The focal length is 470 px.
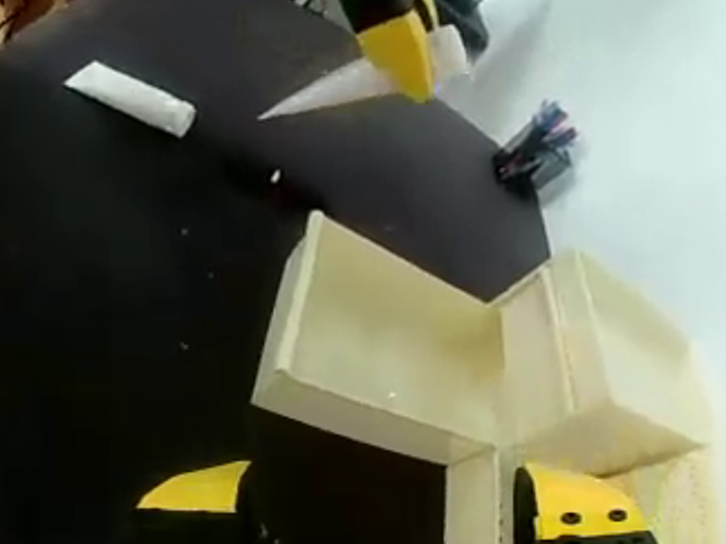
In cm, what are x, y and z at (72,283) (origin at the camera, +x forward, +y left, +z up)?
(24.8, 17.5, -0.8)

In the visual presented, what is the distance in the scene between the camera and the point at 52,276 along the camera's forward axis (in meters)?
0.24

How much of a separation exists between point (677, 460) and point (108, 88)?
0.54 meters

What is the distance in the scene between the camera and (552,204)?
0.71m

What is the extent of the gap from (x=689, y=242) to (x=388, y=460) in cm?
41.0

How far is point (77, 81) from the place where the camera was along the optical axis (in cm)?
31.8

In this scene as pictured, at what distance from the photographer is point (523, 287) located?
36.1 cm

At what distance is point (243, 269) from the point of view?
0.33 meters

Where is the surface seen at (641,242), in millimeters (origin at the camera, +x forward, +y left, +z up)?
(514, -343, 33)

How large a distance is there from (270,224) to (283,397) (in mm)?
153

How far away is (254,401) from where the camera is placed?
280 mm

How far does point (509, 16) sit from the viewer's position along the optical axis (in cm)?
122.2

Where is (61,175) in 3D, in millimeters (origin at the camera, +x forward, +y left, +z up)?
(277, 210, 64)

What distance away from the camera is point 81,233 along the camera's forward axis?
10.54 inches

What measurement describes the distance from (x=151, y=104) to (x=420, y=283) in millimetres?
257

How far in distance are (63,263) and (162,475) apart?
0.456ft

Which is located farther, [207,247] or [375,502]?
[207,247]

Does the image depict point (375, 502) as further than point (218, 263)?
No

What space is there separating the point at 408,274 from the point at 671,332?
0.26m

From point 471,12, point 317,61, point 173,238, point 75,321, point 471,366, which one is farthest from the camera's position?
point 471,12

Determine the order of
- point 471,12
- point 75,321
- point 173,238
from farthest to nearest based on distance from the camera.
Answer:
point 471,12, point 173,238, point 75,321

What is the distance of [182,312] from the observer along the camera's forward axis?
28.6 centimetres

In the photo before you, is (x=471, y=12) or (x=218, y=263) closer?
(x=218, y=263)
